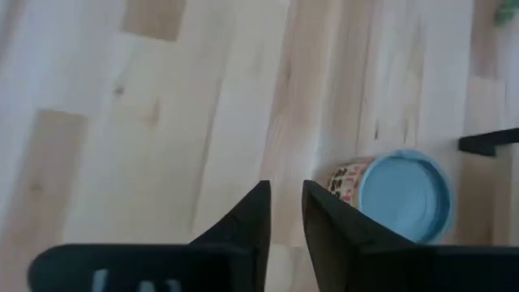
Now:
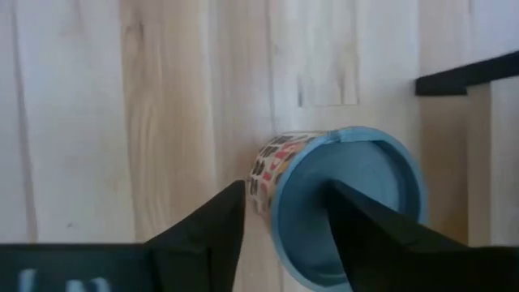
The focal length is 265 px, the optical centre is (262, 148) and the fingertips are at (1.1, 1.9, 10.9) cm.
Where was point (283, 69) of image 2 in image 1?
[368, 113]
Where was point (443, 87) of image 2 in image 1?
[479, 147]
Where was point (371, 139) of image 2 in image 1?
[422, 160]
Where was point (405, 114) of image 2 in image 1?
[450, 161]
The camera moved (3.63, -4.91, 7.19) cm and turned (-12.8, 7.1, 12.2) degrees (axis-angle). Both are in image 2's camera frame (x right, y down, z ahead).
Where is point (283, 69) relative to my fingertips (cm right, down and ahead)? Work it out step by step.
Match in image 1: (368, 113)
Lens distortion: small
With the camera's turn undone = (368, 113) rotated by (12.8, -7.1, -12.2) degrees = (321, 34)
Parallax in x = 321 - 283 = 38 px
Pixels from centre = 321 - 262 = 59 px
Depth = (focal length * move right - pixels from centre * move ahead) / parallax = (265 * 3.63 - 59 * 7.19) / 38 = (961.95 - 424.21) / 38 = 537.74 / 38 = 14.2 cm
Right of the camera = (x - centre x) * depth / focal length = (283 - 262) * 14.2 / 265 = 1.1 cm
Down from the camera = (y - centre y) * depth / focal length = (69 - 148) * 14.2 / 265 = -4.2 cm
Offset = (right, down, depth) - fingertips = (1.1, -4.2, 14.2) - (1.1, 1.9, 10.9) = (0.0, -6.1, 3.3) cm
Would the fingertips close on that exact spot? no
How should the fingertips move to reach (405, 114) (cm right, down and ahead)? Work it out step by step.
Match in image 1: (450, 161)
Lens distortion: small
With the camera's turn undone = (450, 161) rotated by (12.8, -7.1, -12.2) degrees = (402, 68)
Parallax in y = 68 - 114 = -46 px
Pixels from centre = 68 - 148 = -80 px
Depth = (focal length * move down - pixels from centre * move ahead) / parallax = (265 * (-4.91) - (-80) * 7.19) / (-46) = (-1301.15 - (-575.2)) / (-46) = -725.95 / (-46) = 15.8 cm
Right of the camera ≈ 8.7 cm
Down from the camera ≈ -2.0 cm
Offset = (right, down, depth) - fingertips = (8.7, -2.0, 15.8) - (1.1, 1.9, 10.9) = (7.6, -3.9, 4.9) cm
Would the fingertips close on that exact spot? no
